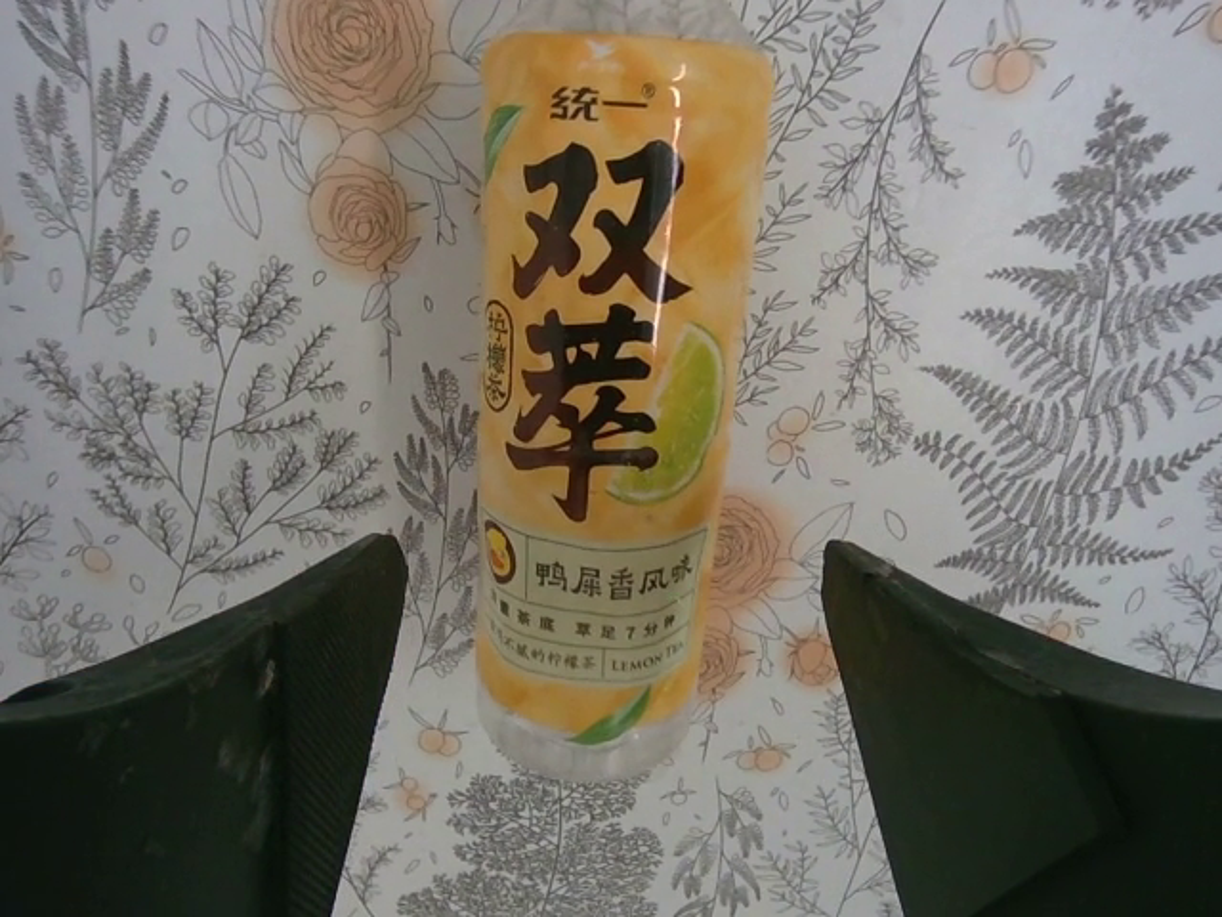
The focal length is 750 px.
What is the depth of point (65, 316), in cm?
20.4
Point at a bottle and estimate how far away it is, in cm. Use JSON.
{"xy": [625, 106], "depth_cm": 13.3}
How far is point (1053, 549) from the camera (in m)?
0.242
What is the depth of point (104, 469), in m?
0.222
